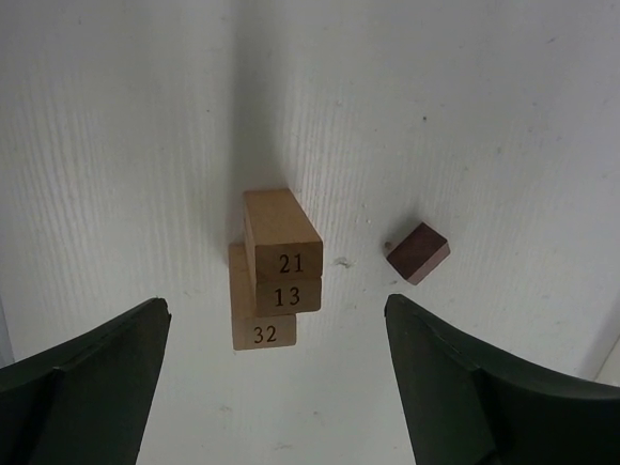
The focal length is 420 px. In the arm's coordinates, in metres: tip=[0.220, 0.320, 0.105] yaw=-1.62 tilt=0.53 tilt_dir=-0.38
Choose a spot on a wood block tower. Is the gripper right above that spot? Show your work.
Wood block tower: at (275, 279)
Going straight down, the gripper lands at: (273, 296)
Error right in the image ≈ 0.001 m
Error up in the image ≈ 0.007 m
Image right, in the arm's axes = (cos(yaw), sin(yaw)) = (cos(-1.62), sin(-1.62)) = (-0.049, -0.999)
Image up, in the arm's axes = (-sin(yaw), cos(yaw)) = (0.999, -0.049)
Move = error right × image right + error up × image up = 0.001 × (-0.049, -0.999) + 0.007 × (0.999, -0.049) = (0.007, -0.001) m
New position = tip + move = (0.220, 0.320) + (0.007, -0.001) = (0.227, 0.319) m
Distance to move = √(0.007² + (-0.001)²) = 0.007 m
Lined up (within 0.02 m)? 0.007 < 0.02, so yes
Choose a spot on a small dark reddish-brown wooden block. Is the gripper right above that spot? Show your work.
Small dark reddish-brown wooden block: at (422, 251)
Going straight down, the gripper lands at: (273, 296)
Error right in the image ≈ 0.088 m
Error up in the image ≈ -0.012 m (as if seen from straight overhead; perspective puts the point's pixel above the landing spot)
Image right, in the arm's axes = (cos(yaw), sin(yaw)) = (cos(-1.62), sin(-1.62)) = (-0.049, -0.999)
Image up, in the arm's axes = (-sin(yaw), cos(yaw)) = (0.999, -0.049)
Move = error right × image right + error up × image up = 0.088 × (-0.049, -0.999) + (-0.012) × (0.999, -0.049) = (-0.016, -0.087) m
New position = tip + move = (0.220, 0.320) + (-0.016, -0.087) = (0.204, 0.233) m
Distance to move = √((-0.016)² + (-0.087)²) = 0.088 m
Lined up (within 0.02 m)? 0.088 ≥ 0.02, so no
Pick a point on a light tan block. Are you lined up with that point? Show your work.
Light tan block: at (253, 331)
Going straight down, the gripper lands at: (273, 296)
Error right in the image ≈ -0.007 m
Error up in the image ≈ -0.015 m
Image right, in the arm's axes = (cos(yaw), sin(yaw)) = (cos(-1.62), sin(-1.62)) = (-0.049, -0.999)
Image up, in the arm's axes = (-sin(yaw), cos(yaw)) = (0.999, -0.049)
Move = error right × image right + error up × image up = -0.007 × (-0.049, -0.999) + (-0.015) × (0.999, -0.049) = (-0.015, 0.008) m
New position = tip + move = (0.220, 0.320) + (-0.015, 0.008) = (0.205, 0.328) m
Distance to move = √((-0.015)² + 0.008²) = 0.017 m
Lined up (within 0.02 m)? 0.017 < 0.02, so yes
